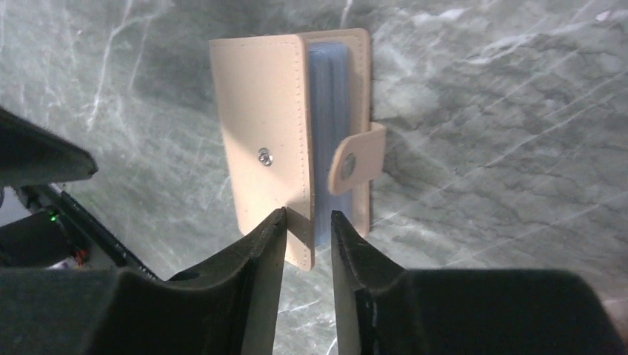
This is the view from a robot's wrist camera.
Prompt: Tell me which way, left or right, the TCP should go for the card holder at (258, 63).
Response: left

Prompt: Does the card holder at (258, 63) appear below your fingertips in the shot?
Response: no

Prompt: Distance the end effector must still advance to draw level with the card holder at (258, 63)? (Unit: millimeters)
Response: about 38 millimetres

